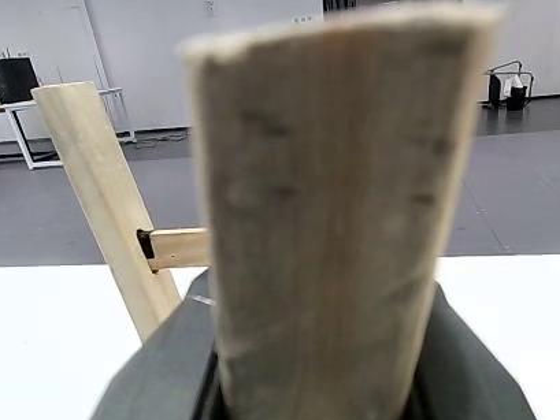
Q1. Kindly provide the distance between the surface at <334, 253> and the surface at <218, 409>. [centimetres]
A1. The distance is about 2.8cm.

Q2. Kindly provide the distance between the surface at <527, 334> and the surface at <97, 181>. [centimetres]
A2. The distance is about 29.5cm.

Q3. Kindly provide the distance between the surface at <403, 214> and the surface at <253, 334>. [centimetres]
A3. The distance is about 2.6cm.

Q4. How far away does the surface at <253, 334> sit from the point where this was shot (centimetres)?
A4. 5.6cm from the camera.

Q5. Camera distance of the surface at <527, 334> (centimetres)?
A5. I'd estimate 28.4cm.

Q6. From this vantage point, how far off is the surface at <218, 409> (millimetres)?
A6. 58mm.

